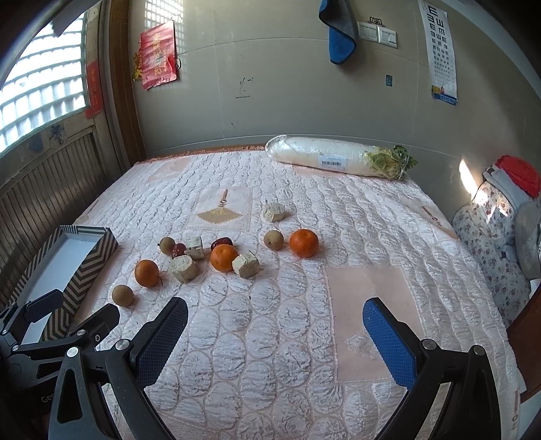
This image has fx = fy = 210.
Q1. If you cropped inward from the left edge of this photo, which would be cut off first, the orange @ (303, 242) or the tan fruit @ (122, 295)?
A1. the tan fruit

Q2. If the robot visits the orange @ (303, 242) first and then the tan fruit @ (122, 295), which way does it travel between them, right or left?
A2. left

